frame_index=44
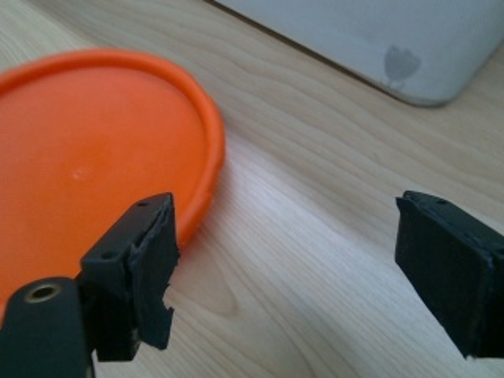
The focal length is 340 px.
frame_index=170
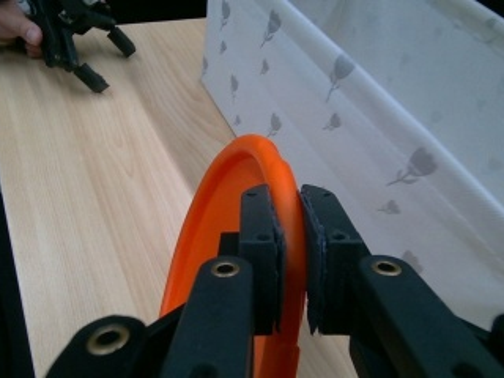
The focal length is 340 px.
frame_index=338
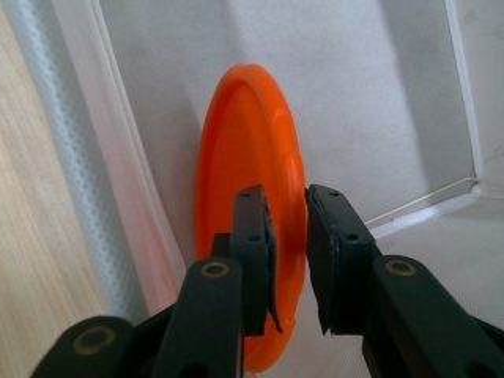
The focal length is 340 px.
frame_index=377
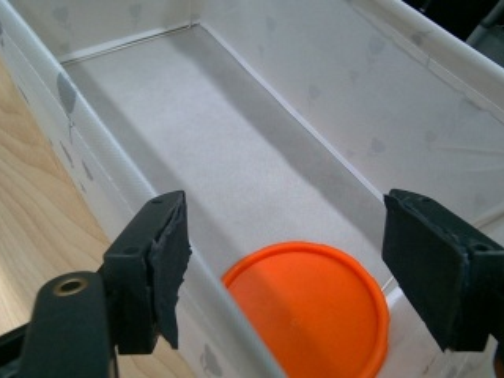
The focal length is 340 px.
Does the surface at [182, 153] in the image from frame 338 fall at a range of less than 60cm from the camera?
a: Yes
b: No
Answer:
a
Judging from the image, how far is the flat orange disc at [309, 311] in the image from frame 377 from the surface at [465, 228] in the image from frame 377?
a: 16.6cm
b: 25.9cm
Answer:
b
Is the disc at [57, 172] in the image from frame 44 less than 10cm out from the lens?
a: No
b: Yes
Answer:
a
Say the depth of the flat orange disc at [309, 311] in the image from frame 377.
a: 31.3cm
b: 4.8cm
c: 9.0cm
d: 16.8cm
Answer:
a
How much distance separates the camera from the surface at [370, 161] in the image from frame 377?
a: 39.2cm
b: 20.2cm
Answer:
a
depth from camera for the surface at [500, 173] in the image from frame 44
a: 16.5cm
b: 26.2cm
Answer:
a
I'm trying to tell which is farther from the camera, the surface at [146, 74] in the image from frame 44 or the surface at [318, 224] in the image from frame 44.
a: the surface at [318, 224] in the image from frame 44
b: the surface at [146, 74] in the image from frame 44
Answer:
b
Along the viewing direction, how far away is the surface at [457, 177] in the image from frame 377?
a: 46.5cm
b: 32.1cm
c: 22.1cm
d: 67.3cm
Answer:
b
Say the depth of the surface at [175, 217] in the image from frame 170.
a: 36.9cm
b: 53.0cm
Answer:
a
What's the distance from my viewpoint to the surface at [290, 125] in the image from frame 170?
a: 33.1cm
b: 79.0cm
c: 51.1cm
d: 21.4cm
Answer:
a
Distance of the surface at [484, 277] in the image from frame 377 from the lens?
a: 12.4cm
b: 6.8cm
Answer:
b
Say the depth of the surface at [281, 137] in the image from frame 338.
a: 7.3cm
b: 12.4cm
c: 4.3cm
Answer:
b
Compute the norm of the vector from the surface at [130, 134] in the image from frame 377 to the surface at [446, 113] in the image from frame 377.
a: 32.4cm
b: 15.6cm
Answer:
a
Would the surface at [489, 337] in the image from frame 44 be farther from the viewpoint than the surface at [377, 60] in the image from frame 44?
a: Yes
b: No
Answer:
b
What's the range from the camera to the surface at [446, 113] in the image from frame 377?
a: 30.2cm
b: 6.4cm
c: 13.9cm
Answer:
a
